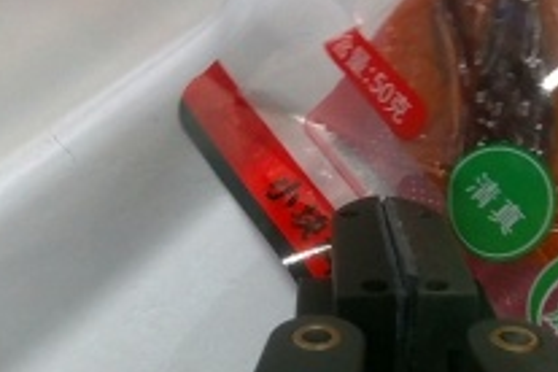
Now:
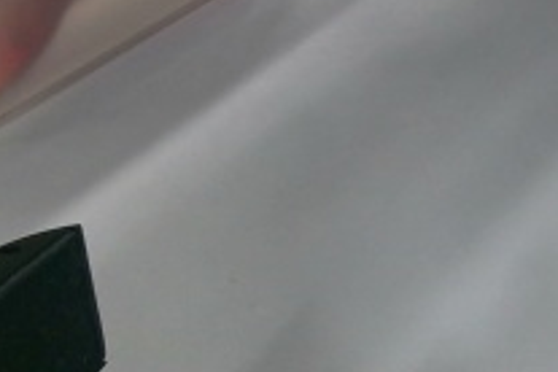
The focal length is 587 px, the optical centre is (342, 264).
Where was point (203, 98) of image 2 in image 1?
[140, 236]
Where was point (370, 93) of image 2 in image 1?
hidden
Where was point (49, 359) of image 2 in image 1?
on the gripper
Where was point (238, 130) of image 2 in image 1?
[191, 292]
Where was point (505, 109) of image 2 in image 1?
out of view
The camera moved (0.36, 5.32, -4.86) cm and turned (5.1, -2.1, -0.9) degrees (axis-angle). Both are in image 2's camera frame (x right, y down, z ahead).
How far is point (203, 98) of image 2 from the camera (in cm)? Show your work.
In image 1: (140, 236)
Lens distortion: small
With the camera's turn undone = (140, 236) rotated by (-5.1, 2.1, 0.9) degrees = (164, 285)
Parallax in y = 285 − 98 = 187 px
Pixels from centre = 285 − 264 = 21 px
Depth = (focal length × move down − pixels from centre × move ahead) / parallax = (587 × 5.32 − 21 × (-4.86)) / 187 = (3122.84 − (-102.06)) / 187 = 3224.9 / 187 = 17.2 cm
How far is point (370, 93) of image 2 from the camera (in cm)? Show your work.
In image 1: hidden, so can't triangulate
Estimated depth ≈ 16.9 cm
